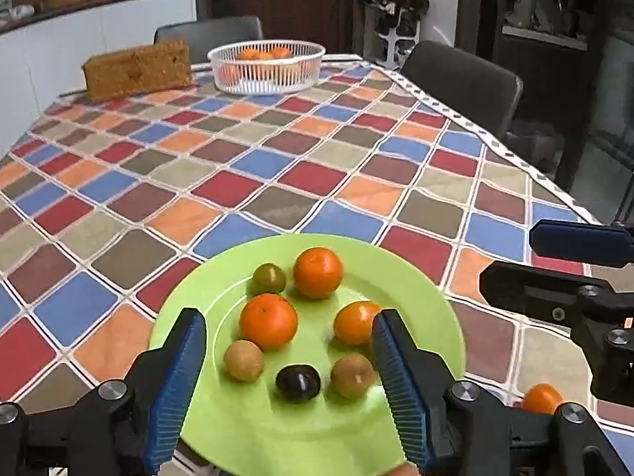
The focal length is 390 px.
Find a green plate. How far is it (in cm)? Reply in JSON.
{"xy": [329, 442], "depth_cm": 20.1}
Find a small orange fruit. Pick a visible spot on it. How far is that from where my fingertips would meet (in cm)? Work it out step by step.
Where the fingertips would meet: at (288, 319), depth: about 13.1 cm
Small orange fruit: at (267, 323), depth: about 25.2 cm
Ahead = object depth - fingertip depth = 25.2 - 13.1 = 12.1 cm
Right of the fingertips: about -1.5 cm
Down from the fingertips: about 3.5 cm
Distance = sqrt(ahead^2 + right^2 + down^2) = sqrt(12.1^2 + (-1.5)^2 + 3.5^2) = 12.7 cm
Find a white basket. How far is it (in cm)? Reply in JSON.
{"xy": [238, 76], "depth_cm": 77.3}
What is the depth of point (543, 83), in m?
1.915
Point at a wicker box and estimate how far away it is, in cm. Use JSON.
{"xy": [148, 68], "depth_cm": 80.0}
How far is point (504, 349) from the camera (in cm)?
25.9
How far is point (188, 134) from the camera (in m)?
0.607
